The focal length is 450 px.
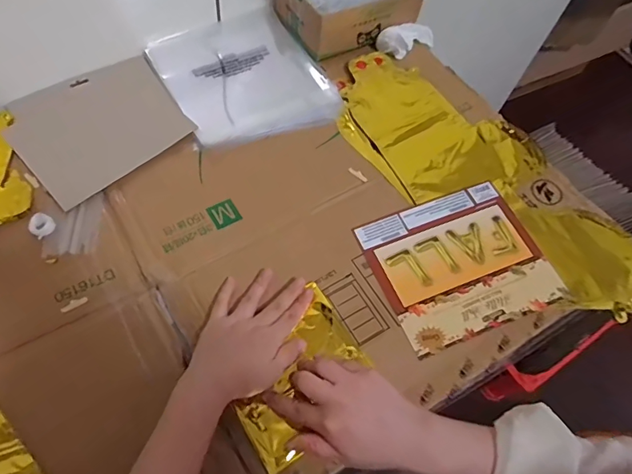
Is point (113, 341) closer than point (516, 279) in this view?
Yes

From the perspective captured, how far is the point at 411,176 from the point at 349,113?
0.423ft

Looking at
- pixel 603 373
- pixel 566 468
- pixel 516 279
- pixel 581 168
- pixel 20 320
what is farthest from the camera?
pixel 603 373

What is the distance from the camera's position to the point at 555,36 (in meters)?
1.749

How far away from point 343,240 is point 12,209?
0.390m

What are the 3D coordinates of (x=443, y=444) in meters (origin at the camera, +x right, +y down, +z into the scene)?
(0.108, 0.176, 0.396)

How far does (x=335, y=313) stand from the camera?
491 millimetres

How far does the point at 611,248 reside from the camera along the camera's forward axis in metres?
0.567

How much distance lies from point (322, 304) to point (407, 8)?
0.470 metres

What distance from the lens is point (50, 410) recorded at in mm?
407

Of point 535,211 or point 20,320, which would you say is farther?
point 535,211

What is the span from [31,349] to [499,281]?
50.7 cm

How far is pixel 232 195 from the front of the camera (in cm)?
55.0

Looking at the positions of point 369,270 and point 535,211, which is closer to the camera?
point 369,270

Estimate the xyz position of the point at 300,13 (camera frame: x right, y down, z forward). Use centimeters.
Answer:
(-2.3, -32.3, 65.8)

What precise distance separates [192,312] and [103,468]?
0.163 m

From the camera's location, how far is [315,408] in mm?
412

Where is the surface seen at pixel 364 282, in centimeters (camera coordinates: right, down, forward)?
(5.4, 5.2, 51.9)

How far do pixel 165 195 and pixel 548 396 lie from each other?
5.891ft

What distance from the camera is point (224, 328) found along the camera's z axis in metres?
0.443

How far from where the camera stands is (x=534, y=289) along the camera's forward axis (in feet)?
1.760

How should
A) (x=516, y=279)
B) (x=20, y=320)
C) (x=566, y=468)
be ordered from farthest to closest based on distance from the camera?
(x=516, y=279)
(x=20, y=320)
(x=566, y=468)

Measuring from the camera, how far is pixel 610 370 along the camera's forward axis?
1715 millimetres
